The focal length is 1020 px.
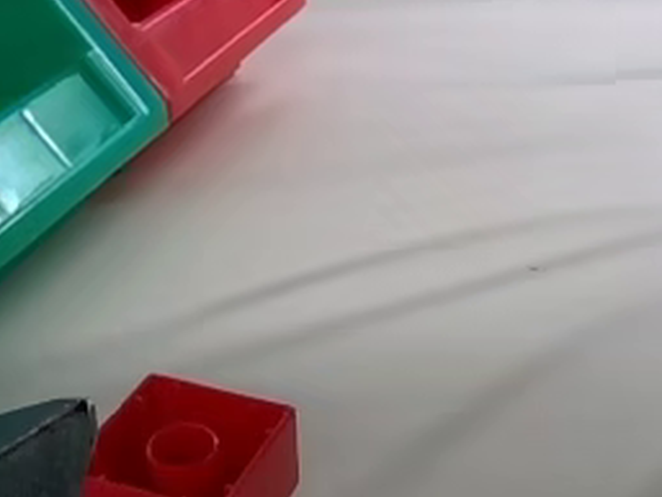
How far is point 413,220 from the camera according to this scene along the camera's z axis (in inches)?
11.40

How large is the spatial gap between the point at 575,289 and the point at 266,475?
11.1cm

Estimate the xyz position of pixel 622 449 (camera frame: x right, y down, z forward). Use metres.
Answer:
(0.059, 0.041, 0.201)

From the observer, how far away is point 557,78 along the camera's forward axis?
377mm

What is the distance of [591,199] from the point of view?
29.6cm

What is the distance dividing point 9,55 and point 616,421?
0.614ft

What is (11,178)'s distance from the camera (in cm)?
24.0

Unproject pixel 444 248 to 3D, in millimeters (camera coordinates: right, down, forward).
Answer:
(30, 0, 275)

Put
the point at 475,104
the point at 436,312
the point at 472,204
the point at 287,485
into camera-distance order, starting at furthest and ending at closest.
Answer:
the point at 475,104 → the point at 472,204 → the point at 436,312 → the point at 287,485

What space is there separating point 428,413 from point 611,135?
15.5 centimetres

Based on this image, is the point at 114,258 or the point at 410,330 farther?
the point at 114,258

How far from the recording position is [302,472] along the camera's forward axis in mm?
199

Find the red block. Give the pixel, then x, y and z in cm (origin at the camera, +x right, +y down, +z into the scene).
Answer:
(191, 480), at (-2.4, 4.0, 17.4)

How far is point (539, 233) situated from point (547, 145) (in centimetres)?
5.8

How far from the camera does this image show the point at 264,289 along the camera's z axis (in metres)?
0.260

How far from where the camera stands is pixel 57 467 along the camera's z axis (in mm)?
91

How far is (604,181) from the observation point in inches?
12.04

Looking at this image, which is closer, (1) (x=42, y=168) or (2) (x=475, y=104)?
(1) (x=42, y=168)
